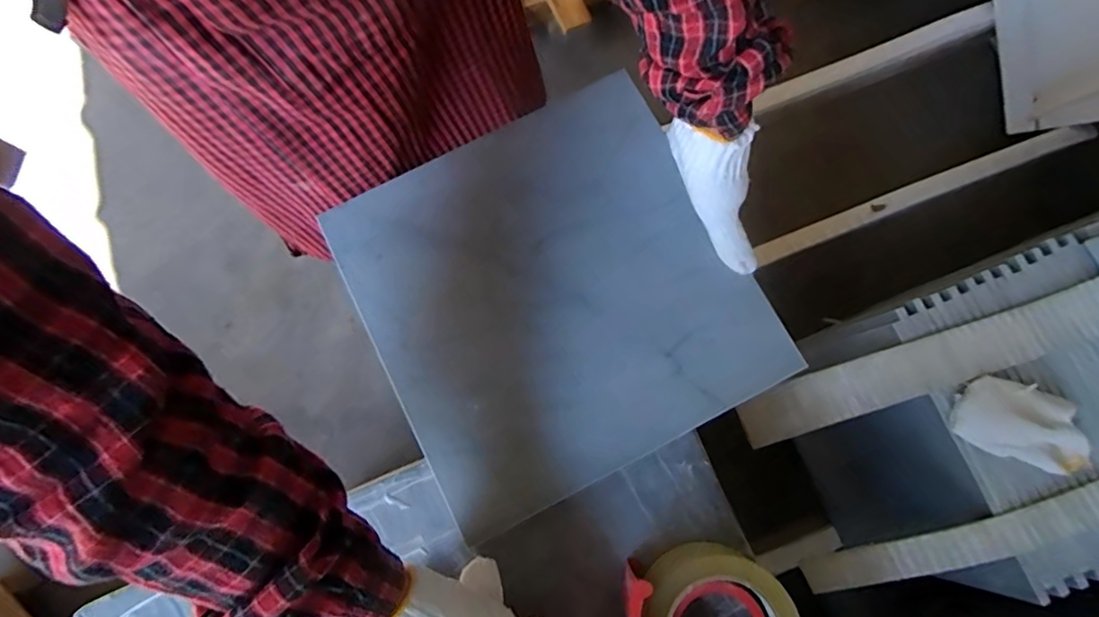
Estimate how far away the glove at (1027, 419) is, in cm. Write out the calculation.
Opposite edges: (952, 405), (1090, 451)
Actual size ≈ 14.7 cm
Size in pixels = √((1090 − 952)² + (451 − 405)²) = 145 px
Focal length ≈ 550 px
Depth = focal length × actual size ÷ size in pixels = 550 × 14.7 ÷ 145 = 55.8 cm
